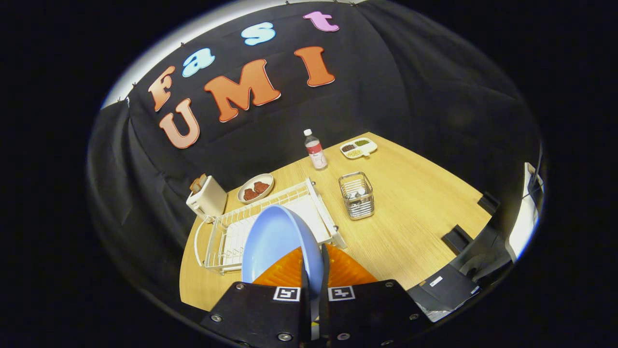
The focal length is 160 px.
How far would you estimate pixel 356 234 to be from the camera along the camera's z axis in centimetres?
34.2

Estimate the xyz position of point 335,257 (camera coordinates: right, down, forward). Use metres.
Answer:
(0.017, 0.069, 0.109)

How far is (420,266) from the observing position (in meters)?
0.207

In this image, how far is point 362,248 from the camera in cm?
30.3

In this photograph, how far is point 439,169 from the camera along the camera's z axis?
1.292ft

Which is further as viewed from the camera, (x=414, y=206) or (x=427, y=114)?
(x=427, y=114)

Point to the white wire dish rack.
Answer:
[312,215]

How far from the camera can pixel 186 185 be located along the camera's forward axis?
797 mm

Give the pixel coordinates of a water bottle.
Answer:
(315, 149)

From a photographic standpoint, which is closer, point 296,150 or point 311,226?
point 311,226

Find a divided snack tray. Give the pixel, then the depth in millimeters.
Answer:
(358, 148), 668 millimeters

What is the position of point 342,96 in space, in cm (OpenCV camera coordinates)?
(15.4, -50.3, 70.5)

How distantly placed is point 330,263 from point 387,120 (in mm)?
945

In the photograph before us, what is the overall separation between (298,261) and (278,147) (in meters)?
0.774

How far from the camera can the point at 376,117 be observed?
2.575ft

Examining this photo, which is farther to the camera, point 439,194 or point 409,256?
point 439,194

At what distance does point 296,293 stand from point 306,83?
2.767 ft

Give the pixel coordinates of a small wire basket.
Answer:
(356, 195)

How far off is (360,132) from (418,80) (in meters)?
0.530

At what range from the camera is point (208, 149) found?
2.383 feet

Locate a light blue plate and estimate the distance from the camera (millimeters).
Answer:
[275,241], 212 millimeters

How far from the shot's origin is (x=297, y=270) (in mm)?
92

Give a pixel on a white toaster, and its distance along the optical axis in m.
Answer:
(206, 198), 0.541 m
